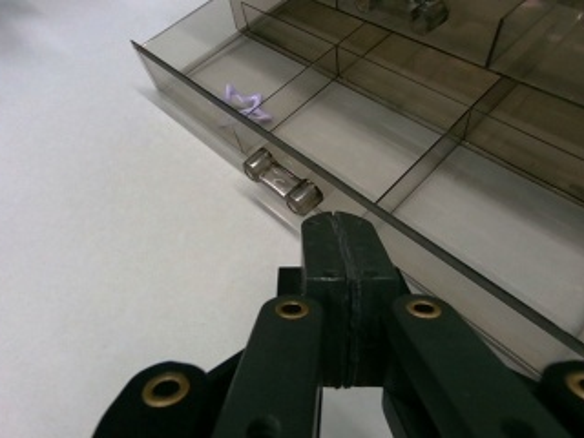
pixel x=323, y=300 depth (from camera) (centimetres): 7.5
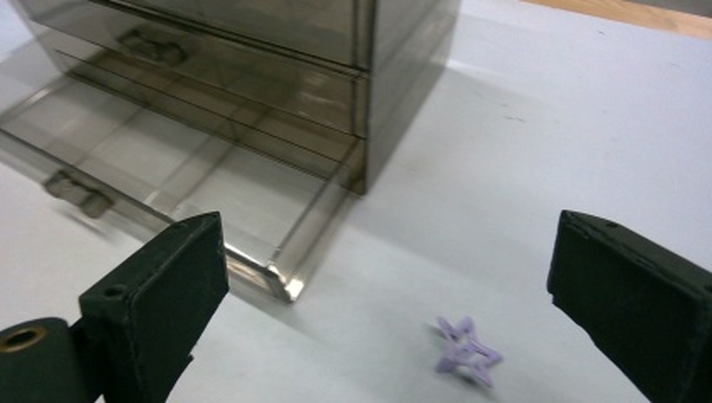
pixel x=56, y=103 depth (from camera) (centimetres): 23.5
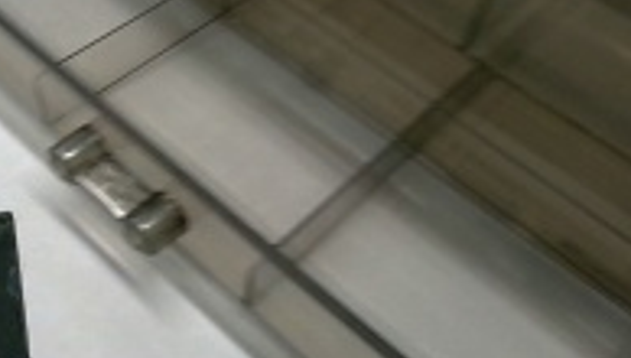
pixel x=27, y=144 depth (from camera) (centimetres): 17.4
